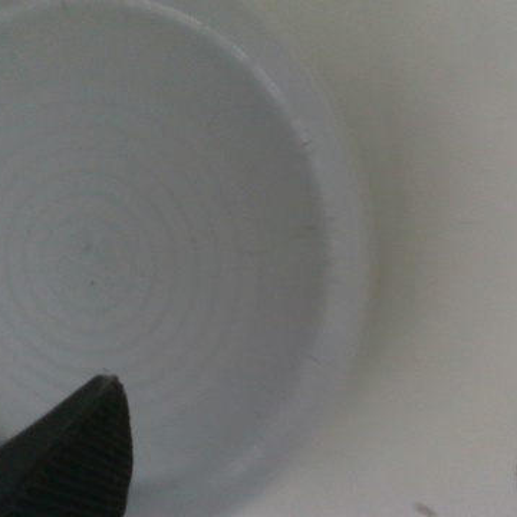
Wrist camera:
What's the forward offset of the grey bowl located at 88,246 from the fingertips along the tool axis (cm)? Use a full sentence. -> Ignoring sideways offset, the grey bowl located at 88,246 is ahead of the fingertips along the tool axis by 11.2 centimetres.
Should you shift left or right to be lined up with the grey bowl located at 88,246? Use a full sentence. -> Compared with the jaws, the grey bowl located at 88,246 is off to the left.
